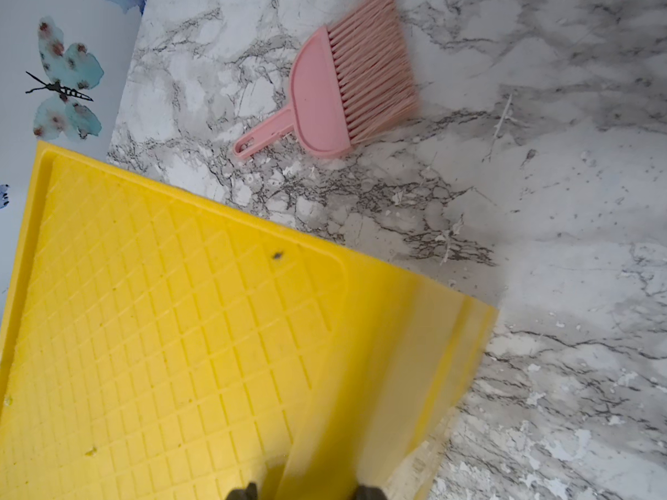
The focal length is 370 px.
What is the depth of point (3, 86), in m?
0.492
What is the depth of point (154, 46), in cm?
50.2
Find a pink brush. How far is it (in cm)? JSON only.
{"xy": [342, 88], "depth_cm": 33.4}
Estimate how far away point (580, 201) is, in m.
0.243
